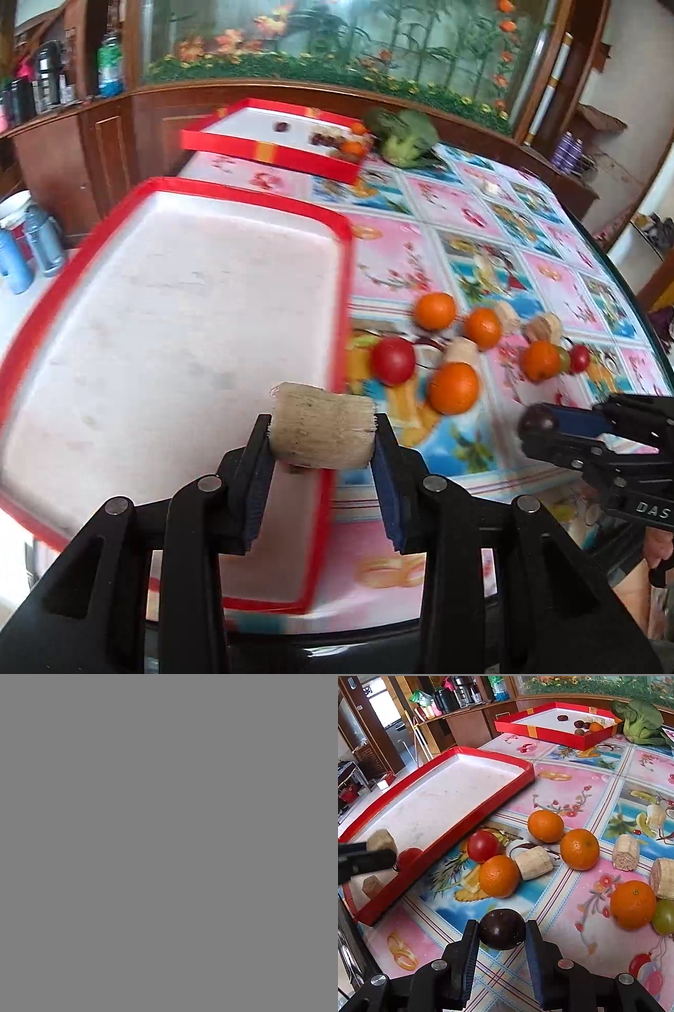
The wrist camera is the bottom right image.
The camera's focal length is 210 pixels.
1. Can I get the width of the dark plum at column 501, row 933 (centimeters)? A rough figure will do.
About 3 cm.
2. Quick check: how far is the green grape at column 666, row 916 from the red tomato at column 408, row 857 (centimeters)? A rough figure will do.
About 24 cm.
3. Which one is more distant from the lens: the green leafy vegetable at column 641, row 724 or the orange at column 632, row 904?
The green leafy vegetable.
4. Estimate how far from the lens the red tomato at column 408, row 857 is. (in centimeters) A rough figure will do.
About 20 cm.
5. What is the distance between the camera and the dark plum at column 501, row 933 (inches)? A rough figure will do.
About 4 in.
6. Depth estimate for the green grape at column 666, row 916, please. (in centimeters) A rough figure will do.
About 11 cm.
